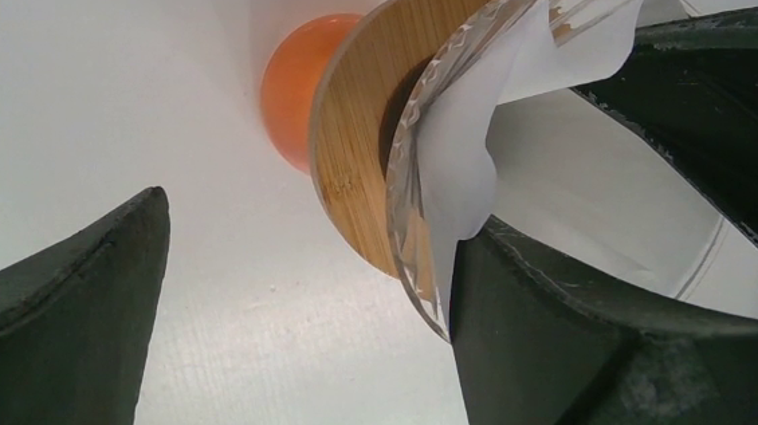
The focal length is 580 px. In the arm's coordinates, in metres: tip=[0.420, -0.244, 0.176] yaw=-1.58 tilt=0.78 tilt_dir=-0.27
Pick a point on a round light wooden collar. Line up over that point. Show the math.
Round light wooden collar: pixel (399, 36)
Where the gripper would land: (227, 122)
Gap right in the picture ~ 0.037 m
Gap up in the picture ~ 0.041 m
Picture right, in the arm's axes = (cos(yaw), sin(yaw)) = (cos(-1.58), sin(-1.58)) = (-0.009, -1.000)
Picture up, in the arm's axes = (-sin(yaw), cos(yaw)) = (1.000, -0.009)
Move = gap right * picture right + gap up * picture up = 0.037 * (-0.009, -1.000) + 0.041 * (1.000, -0.009) = (0.041, -0.037) m
Target = tip + move = (0.420, -0.244) + (0.041, -0.037) = (0.461, -0.281) m
Distance to move = sqrt(0.041**2 + (-0.037)**2) = 0.055 m
Lined up to begin with (within 0.02 m)? 0.055 >= 0.02, so no
